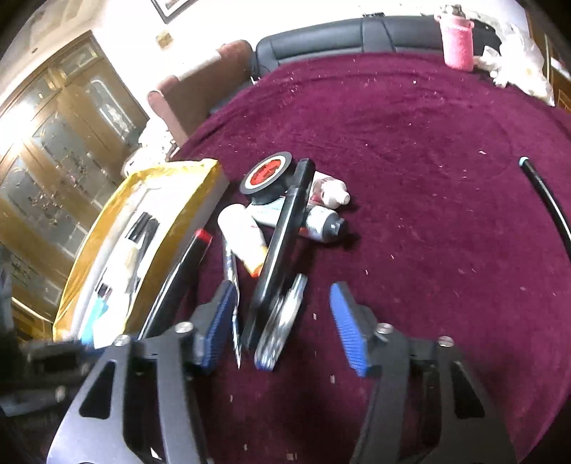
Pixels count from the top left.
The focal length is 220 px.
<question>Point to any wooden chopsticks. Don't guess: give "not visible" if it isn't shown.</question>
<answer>not visible</answer>
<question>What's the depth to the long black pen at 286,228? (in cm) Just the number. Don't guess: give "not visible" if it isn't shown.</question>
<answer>14.5</answer>
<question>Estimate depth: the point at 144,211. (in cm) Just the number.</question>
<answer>26.2</answer>
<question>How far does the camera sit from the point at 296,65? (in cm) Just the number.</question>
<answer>52.1</answer>
